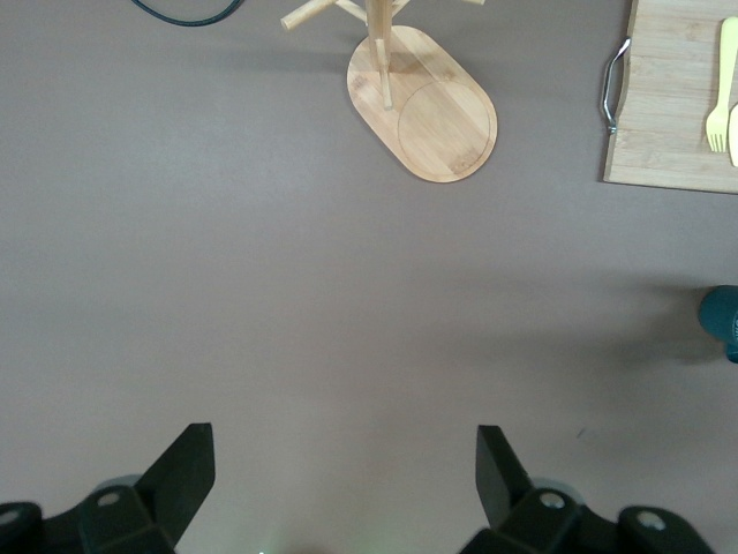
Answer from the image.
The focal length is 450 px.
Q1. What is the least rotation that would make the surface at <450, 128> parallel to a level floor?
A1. 0°

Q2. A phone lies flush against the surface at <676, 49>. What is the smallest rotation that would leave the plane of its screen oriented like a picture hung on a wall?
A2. 90°

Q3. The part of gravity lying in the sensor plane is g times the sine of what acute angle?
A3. 8°

